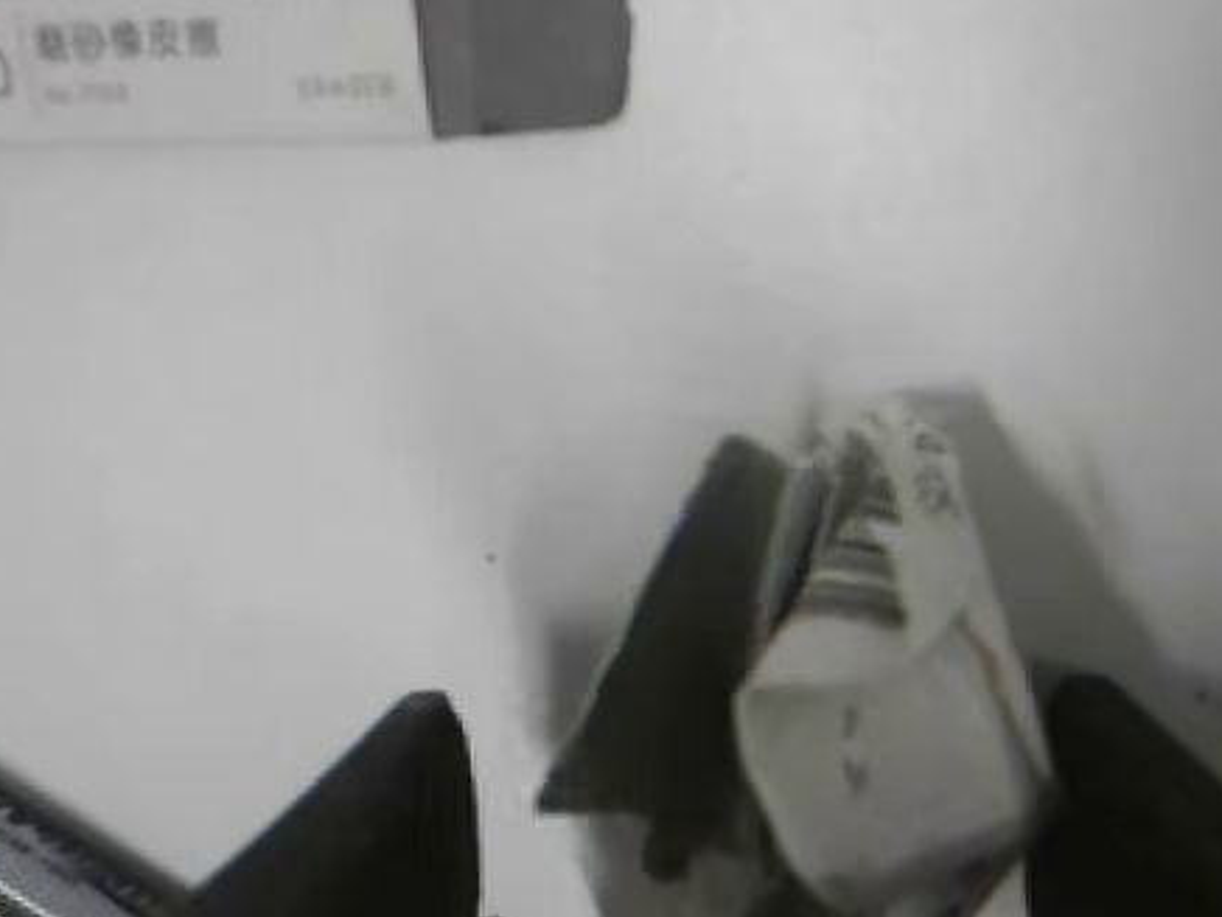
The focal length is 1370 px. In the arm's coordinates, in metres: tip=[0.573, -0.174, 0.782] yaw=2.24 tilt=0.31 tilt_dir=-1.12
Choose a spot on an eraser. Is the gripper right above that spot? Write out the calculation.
Eraser: at (385, 32)
Spot straight below the gripper: (760, 795)
Gap right in the image ≈ -0.027 m
Gap up in the image ≈ 0.064 m
Image right, in the arm's axes = (cos(yaw), sin(yaw)) = (cos(2.24), sin(2.24)) = (-0.620, 0.784)
Image up, in the arm's axes = (-sin(yaw), cos(yaw)) = (-0.784, -0.620)
Move = gap right · image right + gap up · image up = -0.027 · (-0.620, 0.784) + 0.064 · (-0.784, -0.620) = (-0.033, -0.061) m
Goal = tip + move = (0.573, -0.174) + (-0.033, -0.061) = (0.540, -0.235) m
Distance to move = √((-0.033)² + (-0.061)²) = 0.069 m
Lined up (within 0.02 m)? 0.069 ≥ 0.02, so no
